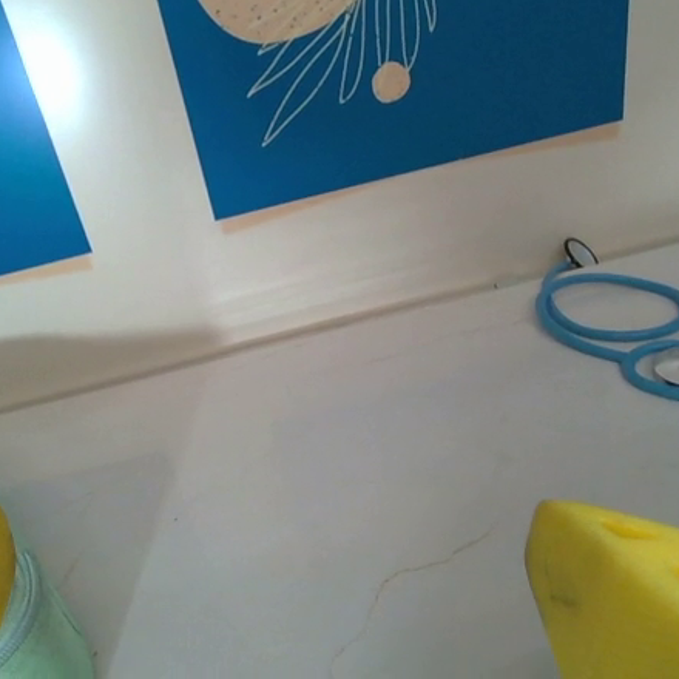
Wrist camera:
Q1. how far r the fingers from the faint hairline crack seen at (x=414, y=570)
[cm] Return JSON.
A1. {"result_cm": 29.8}

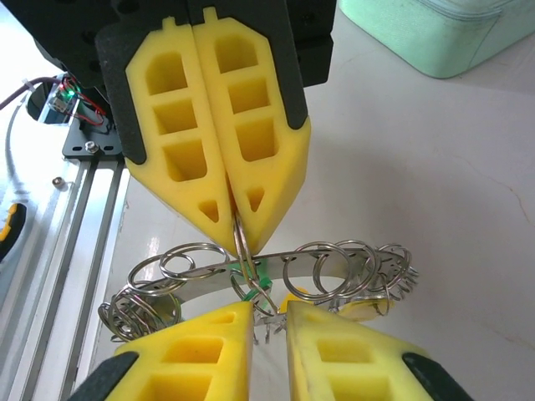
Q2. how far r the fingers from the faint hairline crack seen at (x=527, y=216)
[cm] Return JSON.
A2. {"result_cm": 35.4}

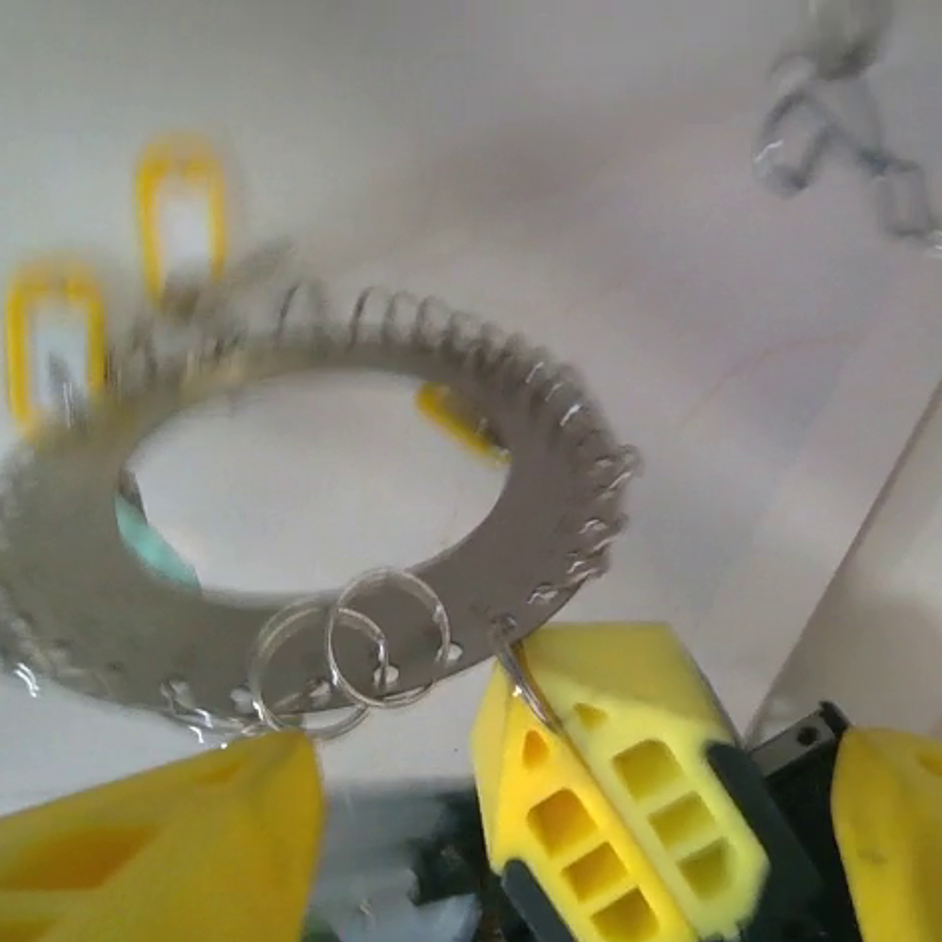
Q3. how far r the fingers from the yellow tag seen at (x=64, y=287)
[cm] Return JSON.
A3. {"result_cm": 19.0}

